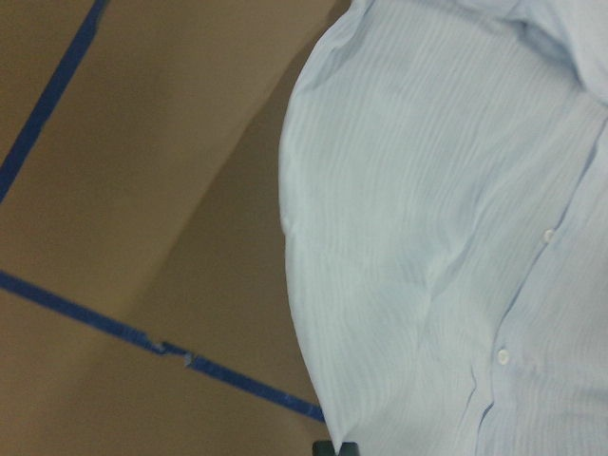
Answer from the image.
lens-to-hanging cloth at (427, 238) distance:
13.0 inches
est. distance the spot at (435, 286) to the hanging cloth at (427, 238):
1.4 inches
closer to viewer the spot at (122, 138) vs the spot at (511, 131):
The spot at (122, 138)
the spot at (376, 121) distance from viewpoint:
12.6 inches
